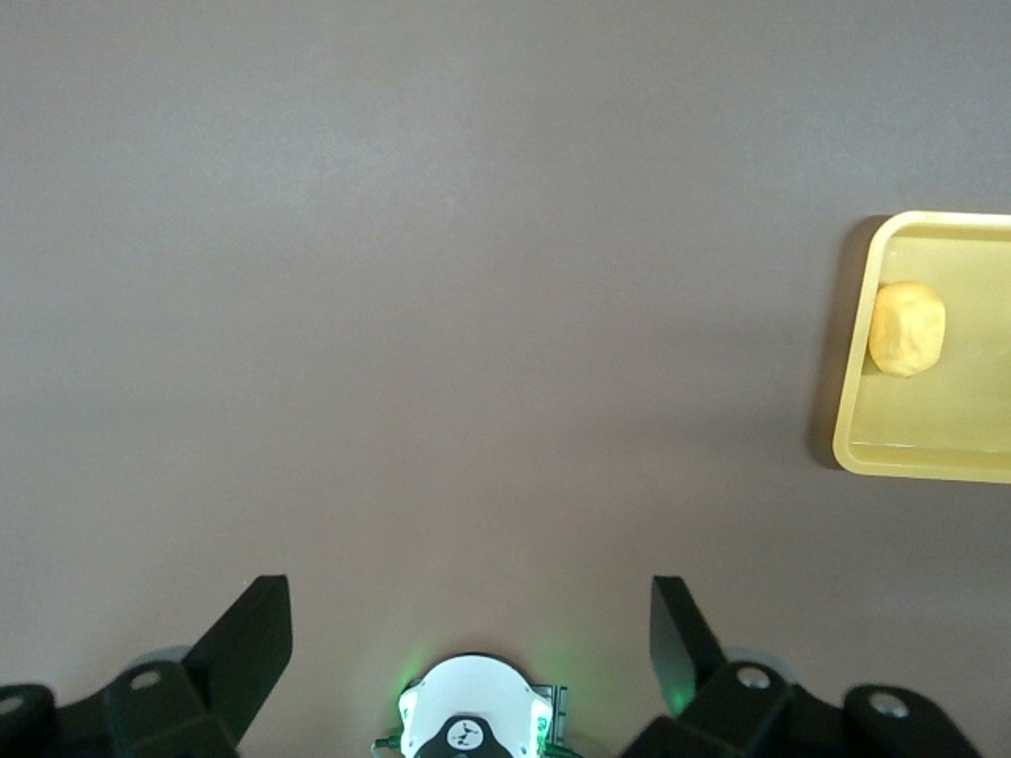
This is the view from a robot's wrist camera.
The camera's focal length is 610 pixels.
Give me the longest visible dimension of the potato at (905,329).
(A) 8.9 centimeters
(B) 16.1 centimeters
A
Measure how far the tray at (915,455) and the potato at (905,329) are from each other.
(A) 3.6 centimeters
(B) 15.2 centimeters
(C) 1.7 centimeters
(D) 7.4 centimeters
B
